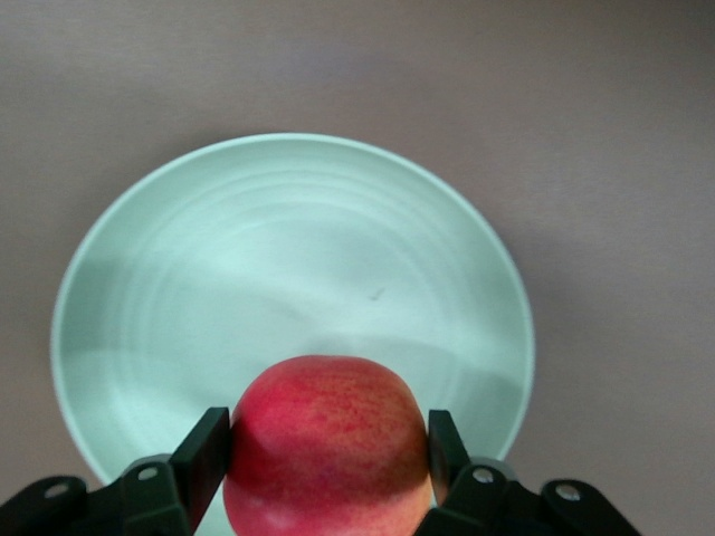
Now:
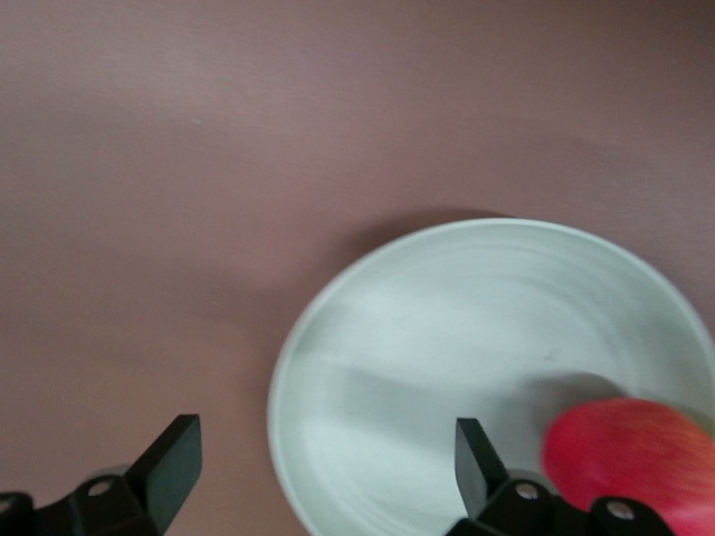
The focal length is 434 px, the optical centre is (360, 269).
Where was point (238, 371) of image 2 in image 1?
[27, 314]
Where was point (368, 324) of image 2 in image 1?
[173, 258]
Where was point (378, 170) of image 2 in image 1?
[183, 79]
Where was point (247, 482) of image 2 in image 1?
[46, 445]
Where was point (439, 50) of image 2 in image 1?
out of view
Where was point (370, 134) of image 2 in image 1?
[172, 36]
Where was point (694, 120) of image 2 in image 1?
[520, 49]
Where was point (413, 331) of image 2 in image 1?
[227, 267]
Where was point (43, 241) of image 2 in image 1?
out of view
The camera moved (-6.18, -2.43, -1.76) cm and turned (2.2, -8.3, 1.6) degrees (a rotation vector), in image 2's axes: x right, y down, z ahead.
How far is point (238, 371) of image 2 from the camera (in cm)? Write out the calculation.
Match in image 1: (27, 314)
Lens distortion: small
Corrected for the turn = (27, 314) rotated by (-2.2, 8.3, -1.6) degrees = (118, 334)
Disparity in x = 118 − 238 = -120 px
Pixels from centre = 118 − 360 = -242 px
Depth = (focal length × move right − pixels from centre × move ahead) / disparity = (434 × (-6.18) − (-242) × (-1.76)) / (-120) = (-2682.12 − 425.92) / (-120) = -3108.04 / (-120) = 25.9 cm
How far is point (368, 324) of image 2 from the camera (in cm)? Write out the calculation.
Match in image 1: (173, 258)
Lens distortion: small
Corrected for the turn = (173, 258) rotated by (-2.2, 8.3, -1.6) degrees = (244, 279)
Disparity in x = 244 − 368 = -124 px
Pixels from centre = 244 − 360 = -116 px
Depth = (focal length × move right − pixels from centre × move ahead) / disparity = (434 × (-6.18) − (-116) × (-1.76)) / (-124) = (-2682.12 − 204.16) / (-124) = -2886.28 / (-124) = 23.3 cm
